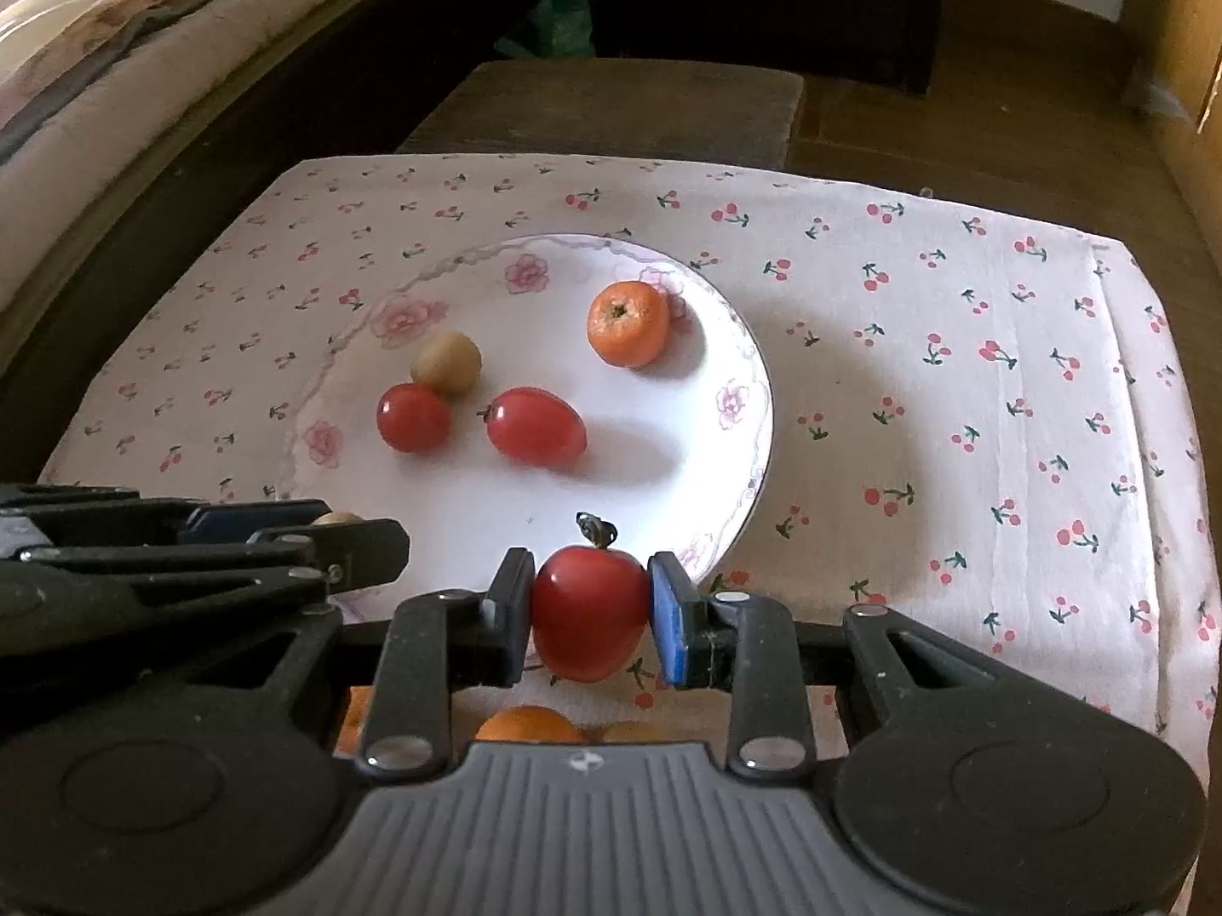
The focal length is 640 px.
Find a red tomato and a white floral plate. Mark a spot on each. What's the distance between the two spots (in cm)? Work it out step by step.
Red tomato: at (534, 427), depth ≈ 22.5 cm
White floral plate: at (680, 435), depth ≈ 23.5 cm
Gap across the image ≈ 5.4 cm
Depth gap = 23.5 − 22.5 = 1.0 cm
Distance = √(gap across the image² + depth gap²) = √(5.4² + 1.0²) = 5.5 cm
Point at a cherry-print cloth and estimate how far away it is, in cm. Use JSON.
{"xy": [988, 466], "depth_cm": 21.1}
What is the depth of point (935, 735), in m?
0.05
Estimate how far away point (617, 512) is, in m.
0.23
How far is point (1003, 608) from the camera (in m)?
0.18
